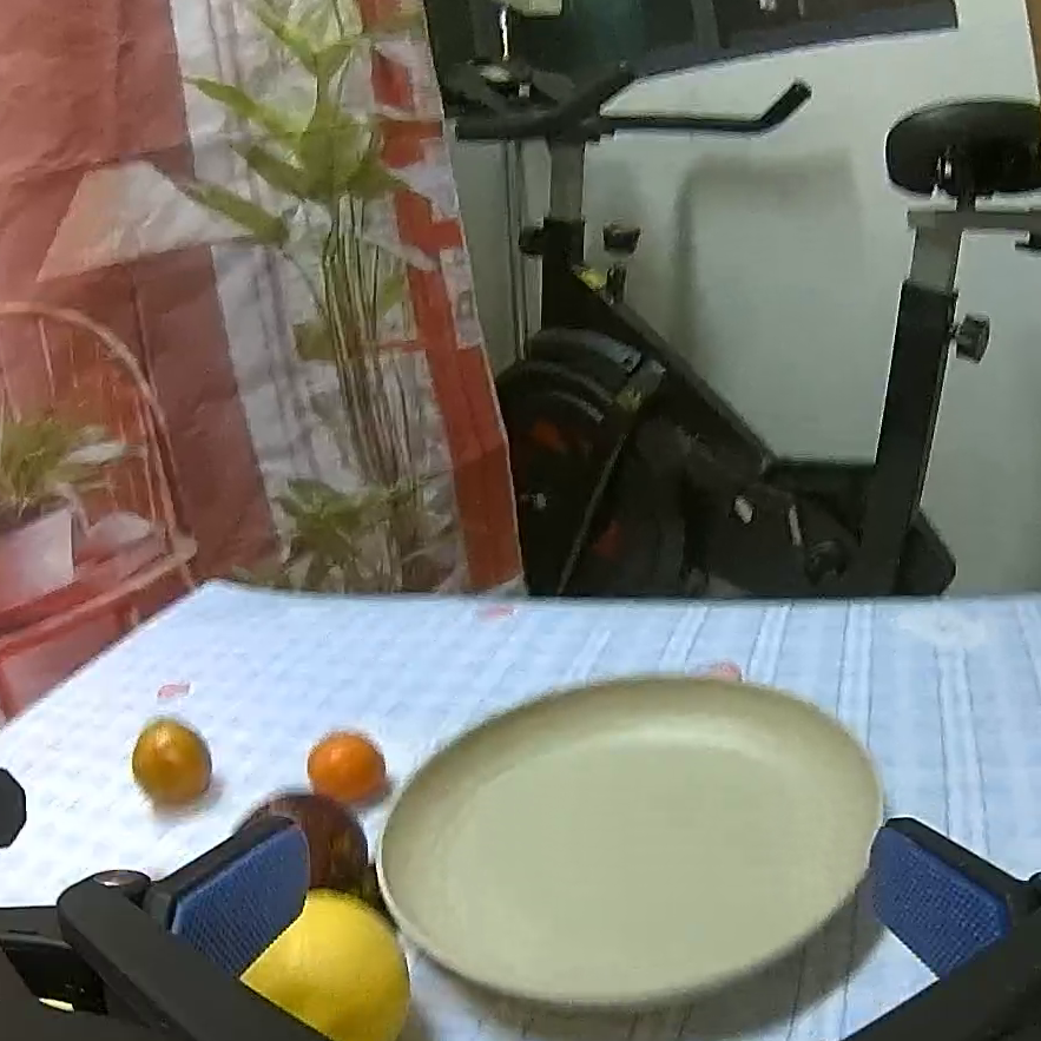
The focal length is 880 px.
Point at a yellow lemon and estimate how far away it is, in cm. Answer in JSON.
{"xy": [331, 972], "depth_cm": 24.2}
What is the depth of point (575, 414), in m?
1.290
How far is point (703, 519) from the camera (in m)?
1.280
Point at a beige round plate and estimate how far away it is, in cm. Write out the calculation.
Location: (639, 838)
Endpoints: (387, 898), (879, 787)
Apparent size = √((879 − 387)² + (898 − 787)²) = 504 px
True size ≈ 18.9 cm
Depth = focal length × true size ÷ apparent size = 880 × 18.9 ÷ 504 = 33.0 cm
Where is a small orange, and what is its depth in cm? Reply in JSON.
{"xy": [344, 764], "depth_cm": 39.0}
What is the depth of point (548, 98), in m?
1.171
